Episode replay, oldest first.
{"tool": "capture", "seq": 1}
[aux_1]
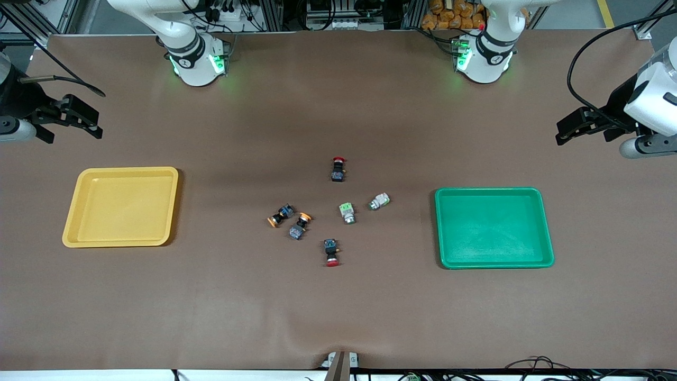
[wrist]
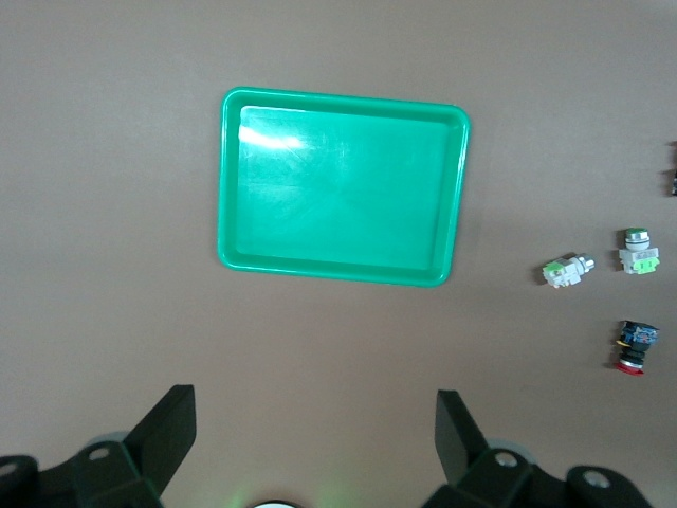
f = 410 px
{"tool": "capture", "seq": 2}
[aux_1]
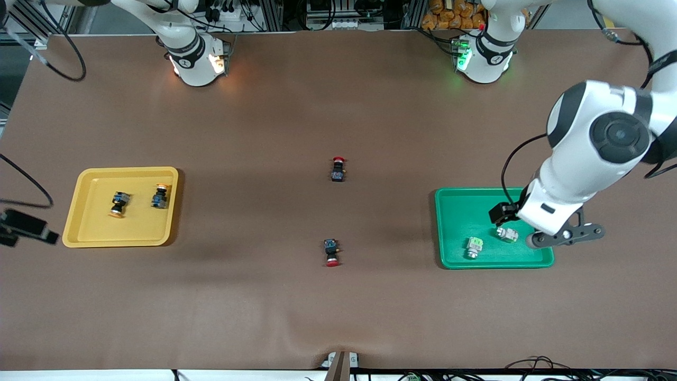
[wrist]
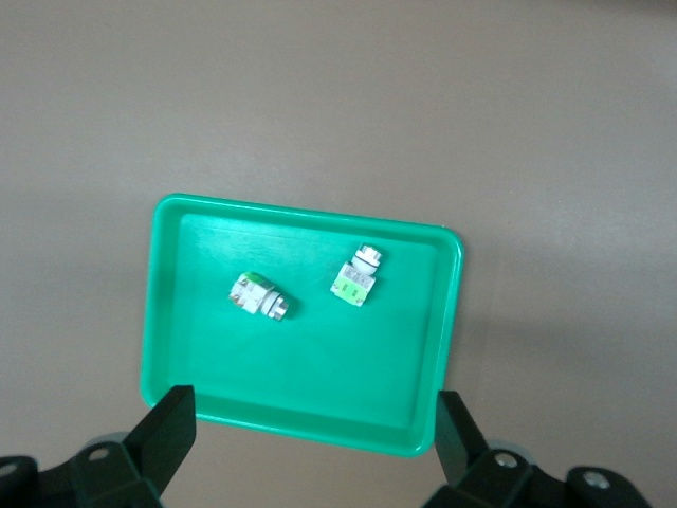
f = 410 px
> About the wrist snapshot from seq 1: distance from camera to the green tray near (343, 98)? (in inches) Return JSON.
{"estimate_in": 21.6}
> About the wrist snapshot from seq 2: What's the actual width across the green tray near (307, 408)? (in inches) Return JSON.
{"estimate_in": 13.4}
